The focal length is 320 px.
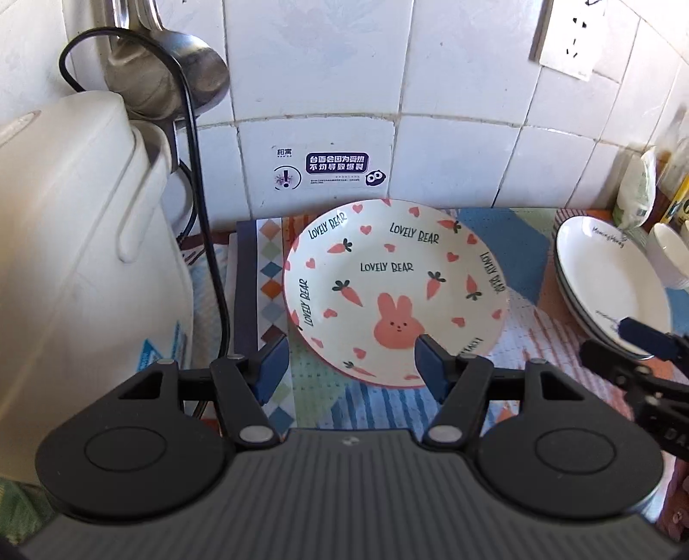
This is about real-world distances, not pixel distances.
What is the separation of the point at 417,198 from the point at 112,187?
1.137 ft

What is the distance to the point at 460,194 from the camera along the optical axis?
0.401 m

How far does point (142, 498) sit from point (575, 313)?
0.357 m

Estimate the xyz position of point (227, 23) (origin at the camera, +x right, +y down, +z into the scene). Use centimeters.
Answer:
(-10.5, -21.0, 20.1)

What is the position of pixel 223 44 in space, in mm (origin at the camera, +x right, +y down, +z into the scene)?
(-111, -197, 216)

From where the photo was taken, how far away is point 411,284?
0.313 metres

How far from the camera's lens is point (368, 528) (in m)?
0.037

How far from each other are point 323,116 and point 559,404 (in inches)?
12.02

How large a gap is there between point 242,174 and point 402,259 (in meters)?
0.196

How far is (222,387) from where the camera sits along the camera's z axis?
0.078 m

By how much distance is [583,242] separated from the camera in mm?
339

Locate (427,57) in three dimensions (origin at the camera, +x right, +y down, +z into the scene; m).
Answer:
(0.075, -0.203, 0.254)

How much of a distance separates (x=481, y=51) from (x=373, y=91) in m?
0.121

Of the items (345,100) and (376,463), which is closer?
(376,463)

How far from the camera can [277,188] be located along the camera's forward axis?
0.352m

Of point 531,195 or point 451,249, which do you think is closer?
point 451,249

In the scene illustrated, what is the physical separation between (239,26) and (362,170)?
0.680 feet

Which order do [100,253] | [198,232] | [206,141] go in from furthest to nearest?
1. [198,232]
2. [206,141]
3. [100,253]

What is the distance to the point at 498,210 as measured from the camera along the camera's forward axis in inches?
15.78

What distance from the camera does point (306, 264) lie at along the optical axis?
11.75 inches

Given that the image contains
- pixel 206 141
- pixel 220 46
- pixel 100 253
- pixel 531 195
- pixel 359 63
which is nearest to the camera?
pixel 100 253

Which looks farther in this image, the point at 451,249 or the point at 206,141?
the point at 451,249

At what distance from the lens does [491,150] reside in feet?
1.152
